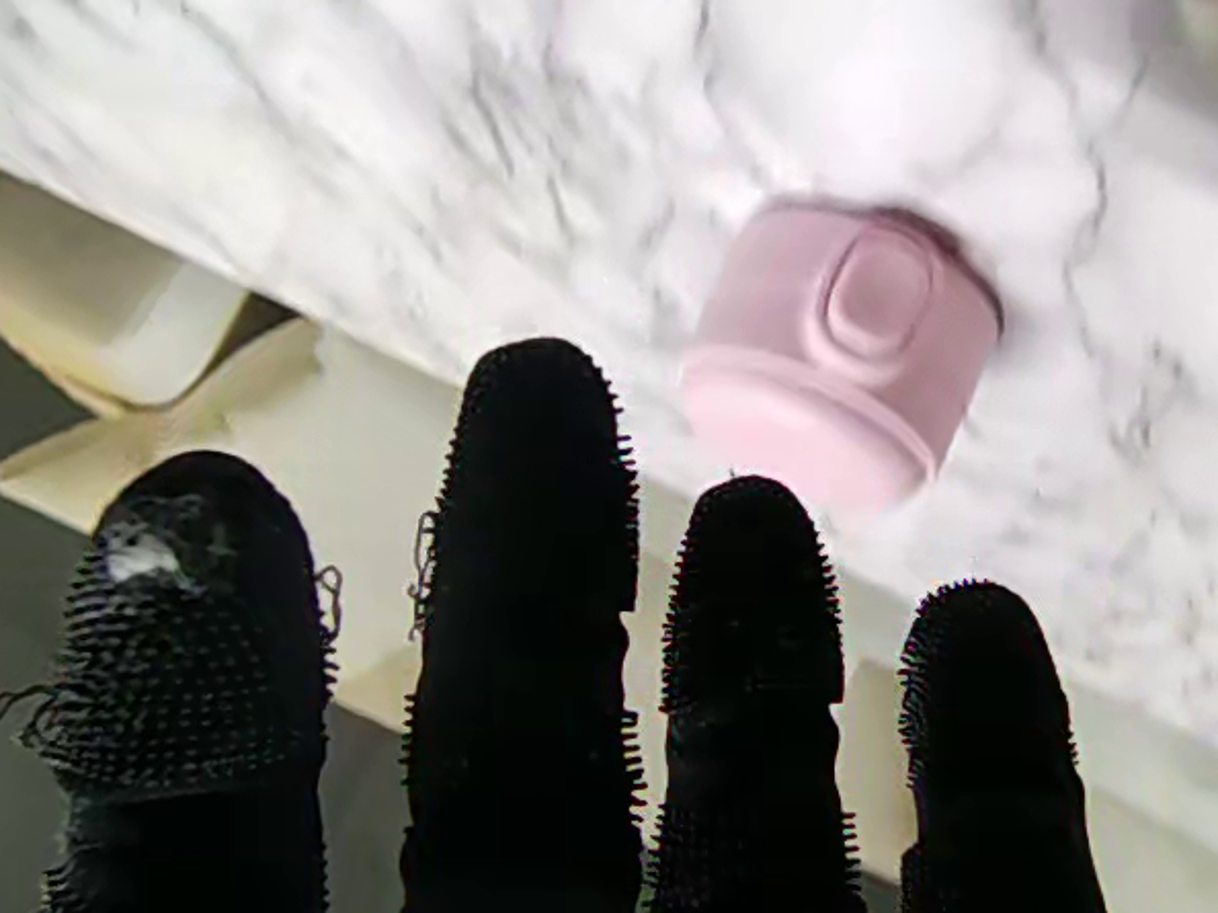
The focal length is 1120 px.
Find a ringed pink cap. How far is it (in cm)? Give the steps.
Pixel: (849, 323)
Edges: (712, 295), (967, 408)
Size in the image = √((967 - 712)² + (408 - 295)²) = 279 px
True size ≈ 5.9 cm
Depth = focal length × true size / size in the image = 1120 × 5.9 / 279 = 23.7 cm
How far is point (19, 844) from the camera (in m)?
0.523
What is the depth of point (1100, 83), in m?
0.169
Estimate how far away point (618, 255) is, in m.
0.306
